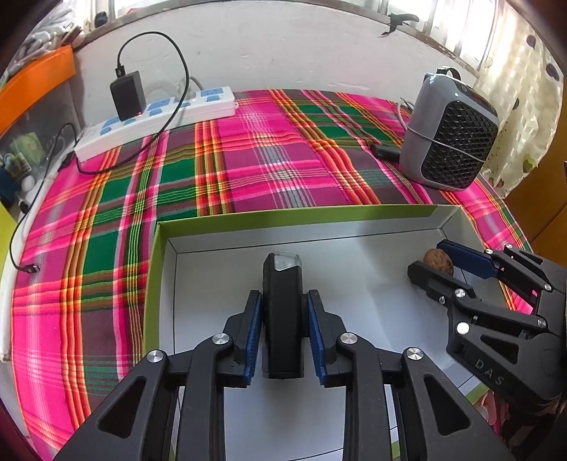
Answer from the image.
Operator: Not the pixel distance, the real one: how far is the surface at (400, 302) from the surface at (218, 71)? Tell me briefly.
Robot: Just about 46.2 cm.
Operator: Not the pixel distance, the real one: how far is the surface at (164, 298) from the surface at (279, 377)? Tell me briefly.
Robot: Just about 7.7 cm.
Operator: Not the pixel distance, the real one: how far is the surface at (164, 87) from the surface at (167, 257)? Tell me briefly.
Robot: Just about 40.2 cm.
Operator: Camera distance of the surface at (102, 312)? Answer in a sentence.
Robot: It's roughly 11.0 cm from the lens.
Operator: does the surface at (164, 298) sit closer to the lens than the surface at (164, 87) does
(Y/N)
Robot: Y
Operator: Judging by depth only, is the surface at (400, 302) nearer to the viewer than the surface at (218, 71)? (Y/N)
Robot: Y
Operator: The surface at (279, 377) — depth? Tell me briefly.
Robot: Roughly 8.4 cm.
